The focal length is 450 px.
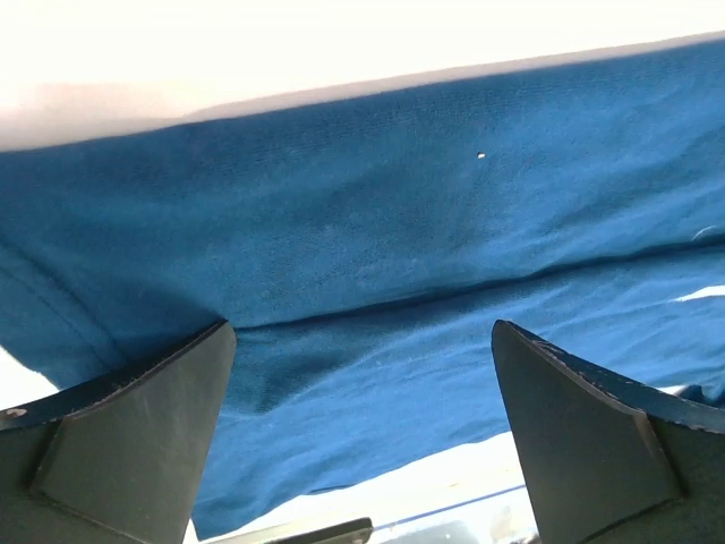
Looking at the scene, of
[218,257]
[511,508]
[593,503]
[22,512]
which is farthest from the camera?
[511,508]

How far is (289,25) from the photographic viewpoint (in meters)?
0.09

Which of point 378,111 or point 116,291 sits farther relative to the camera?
point 116,291

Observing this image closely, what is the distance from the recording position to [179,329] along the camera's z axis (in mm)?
145

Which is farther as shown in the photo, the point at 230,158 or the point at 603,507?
the point at 230,158

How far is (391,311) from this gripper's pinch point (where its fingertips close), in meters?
0.02

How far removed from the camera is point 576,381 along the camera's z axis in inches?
3.61

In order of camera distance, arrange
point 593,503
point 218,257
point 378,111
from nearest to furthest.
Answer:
point 593,503
point 378,111
point 218,257

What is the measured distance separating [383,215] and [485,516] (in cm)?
56.8

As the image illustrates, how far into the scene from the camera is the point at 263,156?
10.5 cm

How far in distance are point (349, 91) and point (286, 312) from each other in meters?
0.08

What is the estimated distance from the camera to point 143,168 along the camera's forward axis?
99 millimetres

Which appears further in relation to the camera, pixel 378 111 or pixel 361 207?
pixel 361 207

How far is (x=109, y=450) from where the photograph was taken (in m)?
0.08

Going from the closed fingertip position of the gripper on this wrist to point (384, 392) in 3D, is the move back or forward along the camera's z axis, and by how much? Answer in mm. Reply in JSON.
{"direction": "forward", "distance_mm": 54}

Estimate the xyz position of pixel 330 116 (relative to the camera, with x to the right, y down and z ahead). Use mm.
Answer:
(-8, -38, 104)

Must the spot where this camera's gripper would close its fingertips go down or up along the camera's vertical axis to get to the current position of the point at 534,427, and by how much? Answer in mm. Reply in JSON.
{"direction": "down", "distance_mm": 21}

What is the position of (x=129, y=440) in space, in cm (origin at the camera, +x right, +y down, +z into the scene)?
(-4.6, 3.1, 8.6)

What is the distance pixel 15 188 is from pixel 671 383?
38.7 cm

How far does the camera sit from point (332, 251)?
0.450 feet

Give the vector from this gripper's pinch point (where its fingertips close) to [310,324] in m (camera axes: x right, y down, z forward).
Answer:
(-0.018, -0.001, 0.009)

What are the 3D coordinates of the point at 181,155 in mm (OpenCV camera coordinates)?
(-41, -28, 100)

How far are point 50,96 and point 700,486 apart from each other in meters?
0.13

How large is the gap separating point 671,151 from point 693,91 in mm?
21

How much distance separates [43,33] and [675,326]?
301mm

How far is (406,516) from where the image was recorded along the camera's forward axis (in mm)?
441

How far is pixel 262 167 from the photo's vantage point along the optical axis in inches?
4.20
